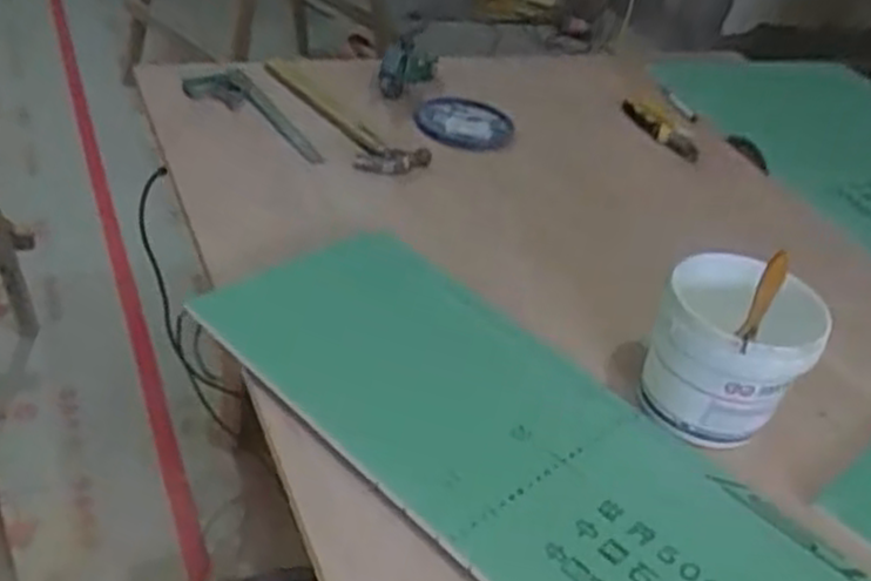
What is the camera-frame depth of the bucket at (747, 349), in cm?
93.9
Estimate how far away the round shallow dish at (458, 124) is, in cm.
145.3
